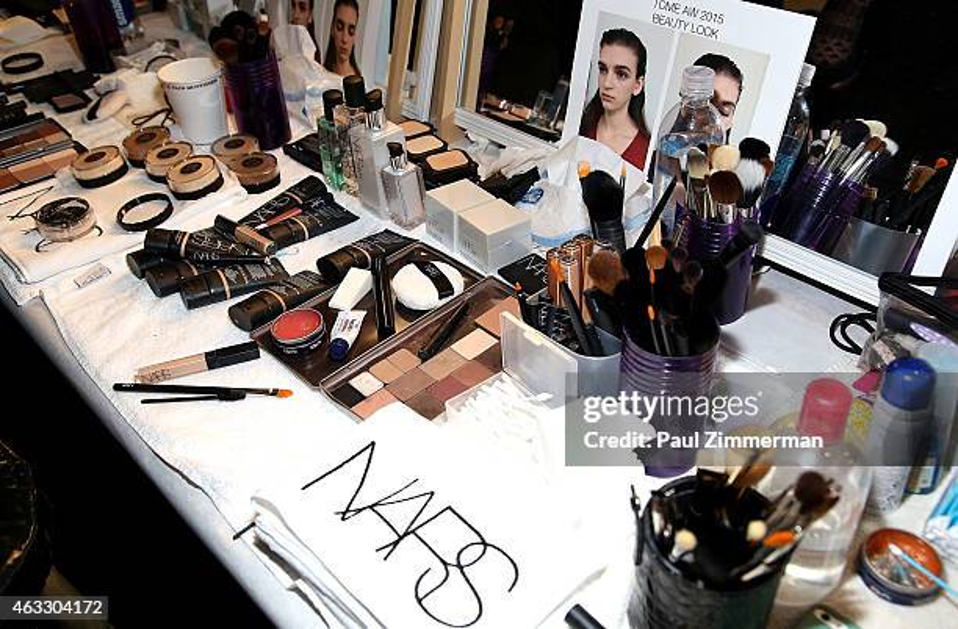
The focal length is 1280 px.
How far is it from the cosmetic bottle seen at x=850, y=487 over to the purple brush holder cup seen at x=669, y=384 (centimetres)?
About 16.8 centimetres.

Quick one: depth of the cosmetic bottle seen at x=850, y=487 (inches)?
About 37.3 inches.

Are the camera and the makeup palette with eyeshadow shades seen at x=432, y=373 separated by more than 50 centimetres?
Yes.

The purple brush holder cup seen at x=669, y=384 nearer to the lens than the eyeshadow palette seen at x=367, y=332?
Yes.

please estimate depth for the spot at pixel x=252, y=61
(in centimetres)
About 152.4 centimetres.

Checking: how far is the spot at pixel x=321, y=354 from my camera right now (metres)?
About 1.238 metres.

